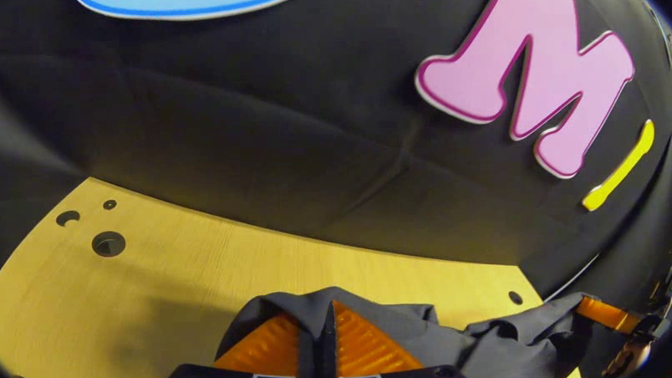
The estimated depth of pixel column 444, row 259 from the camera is 20.6 inches.
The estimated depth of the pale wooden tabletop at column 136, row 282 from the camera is 10.1 inches.
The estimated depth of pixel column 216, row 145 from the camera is 10.7 inches.
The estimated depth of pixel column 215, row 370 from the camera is 2.4 inches.
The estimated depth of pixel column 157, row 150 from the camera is 10.8 inches.
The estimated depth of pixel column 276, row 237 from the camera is 17.0 inches.
